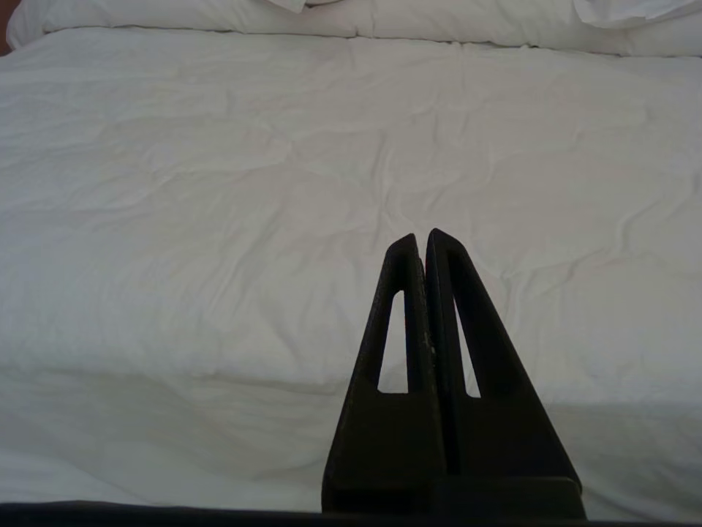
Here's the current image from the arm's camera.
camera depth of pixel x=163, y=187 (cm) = 62.4
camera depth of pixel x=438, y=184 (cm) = 64.3
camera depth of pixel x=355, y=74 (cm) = 95.8
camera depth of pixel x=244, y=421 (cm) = 47.6
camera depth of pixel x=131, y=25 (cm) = 111.5
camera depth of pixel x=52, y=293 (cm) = 49.0
